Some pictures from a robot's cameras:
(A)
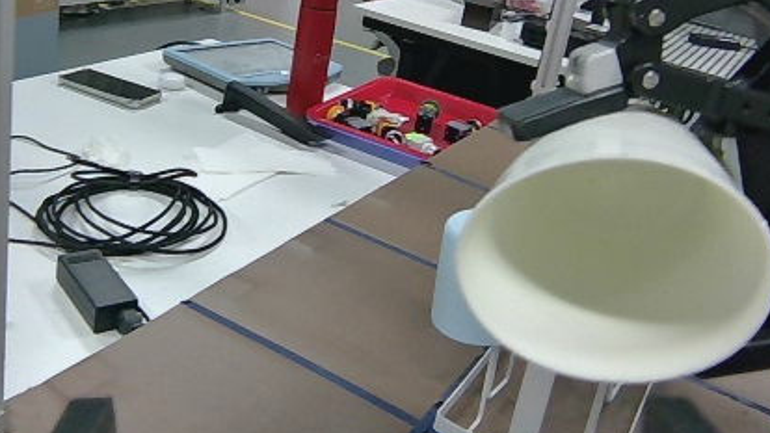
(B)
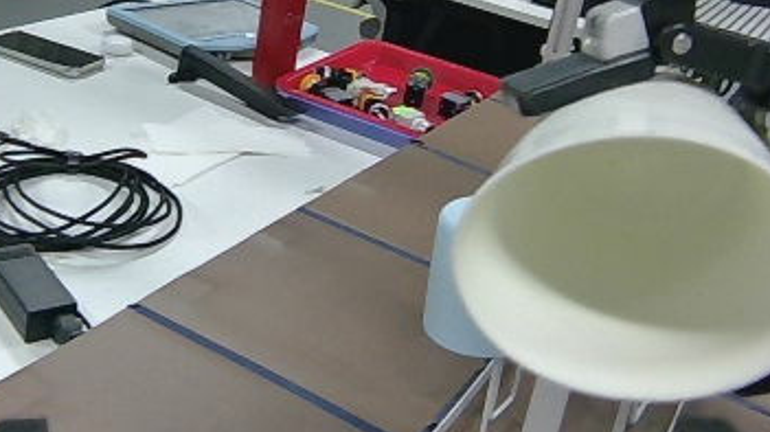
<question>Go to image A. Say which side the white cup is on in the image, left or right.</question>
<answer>right</answer>
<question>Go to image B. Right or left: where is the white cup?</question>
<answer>right</answer>
